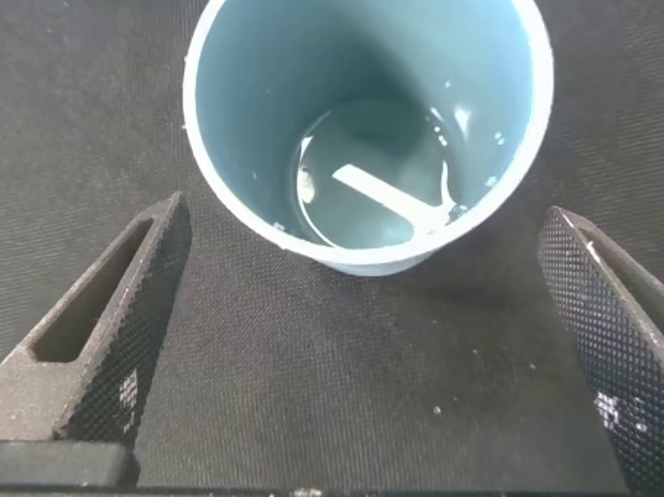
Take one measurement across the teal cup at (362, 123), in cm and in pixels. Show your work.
Actual size ≈ 8.9 cm
Endpoints: (186, 123), (546, 123)
Size in the image = 546 - 186 = 360 px
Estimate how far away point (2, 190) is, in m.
0.21
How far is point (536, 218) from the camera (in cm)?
18.7
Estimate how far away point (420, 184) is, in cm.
17.6
